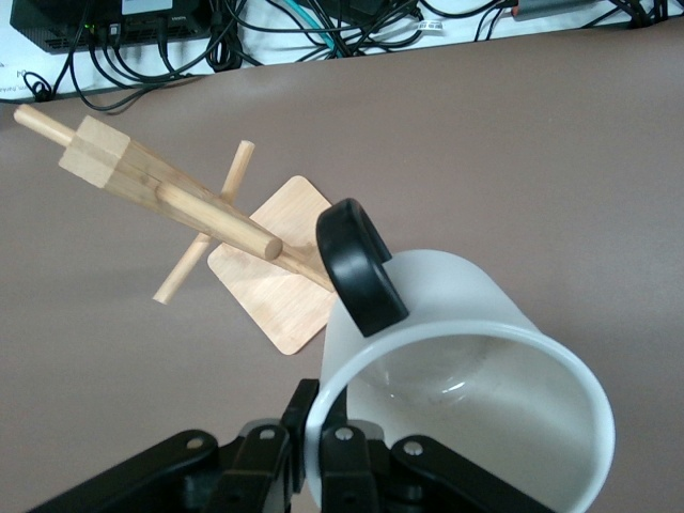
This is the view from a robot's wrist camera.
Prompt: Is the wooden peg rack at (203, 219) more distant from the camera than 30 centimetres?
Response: Nope

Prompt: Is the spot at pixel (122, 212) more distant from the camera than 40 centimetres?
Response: Yep

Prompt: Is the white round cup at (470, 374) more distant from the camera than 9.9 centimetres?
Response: Yep

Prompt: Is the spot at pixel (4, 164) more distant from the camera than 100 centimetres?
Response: Nope

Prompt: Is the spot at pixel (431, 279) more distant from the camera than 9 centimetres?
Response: Yep

